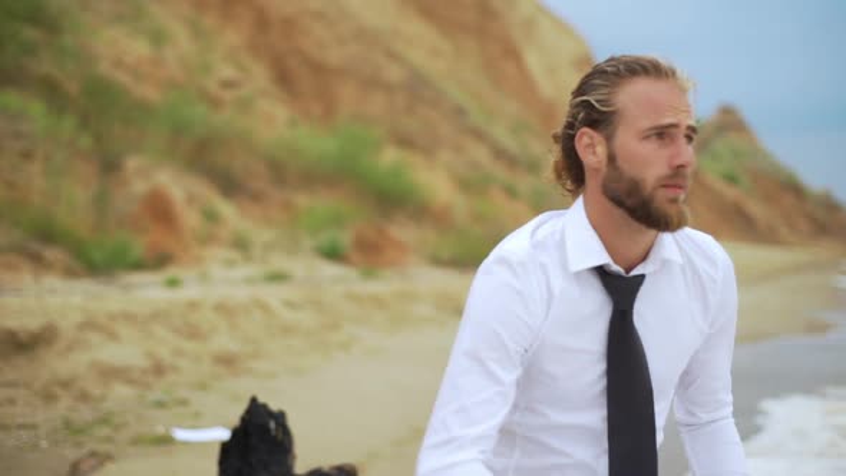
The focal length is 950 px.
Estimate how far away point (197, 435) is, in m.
4.94
